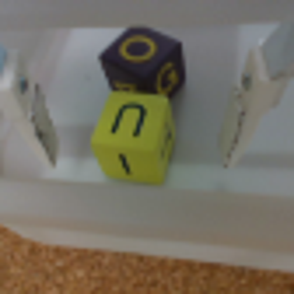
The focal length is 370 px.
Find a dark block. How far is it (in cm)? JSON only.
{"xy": [141, 61], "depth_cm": 19.8}
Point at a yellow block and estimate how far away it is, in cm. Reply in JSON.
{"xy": [134, 138], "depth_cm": 17.0}
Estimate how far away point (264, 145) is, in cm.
19.4
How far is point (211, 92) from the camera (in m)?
0.221
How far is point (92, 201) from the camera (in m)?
0.104
